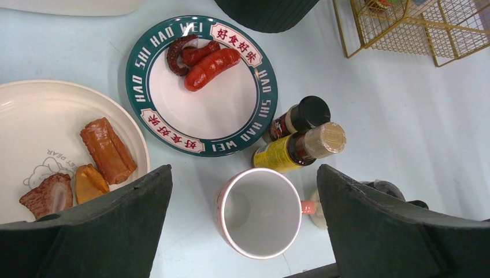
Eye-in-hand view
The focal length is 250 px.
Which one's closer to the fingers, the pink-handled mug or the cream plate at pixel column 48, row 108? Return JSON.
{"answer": "pink-handled mug"}

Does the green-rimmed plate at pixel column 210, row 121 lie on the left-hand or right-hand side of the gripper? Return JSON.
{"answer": "left"}

